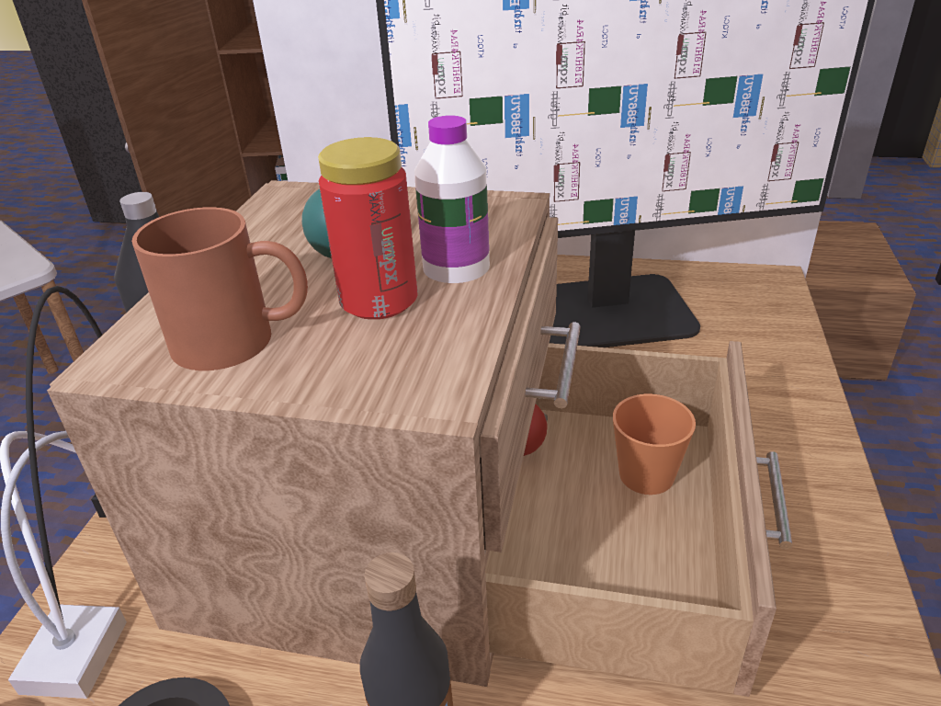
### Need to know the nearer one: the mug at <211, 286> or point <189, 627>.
The mug at <211, 286>

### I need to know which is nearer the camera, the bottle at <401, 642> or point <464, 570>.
The bottle at <401, 642>

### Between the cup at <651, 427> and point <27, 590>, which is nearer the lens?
Point <27, 590>

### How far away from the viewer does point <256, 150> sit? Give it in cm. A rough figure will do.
198 centimeters

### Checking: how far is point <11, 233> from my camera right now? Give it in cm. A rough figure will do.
177 centimeters

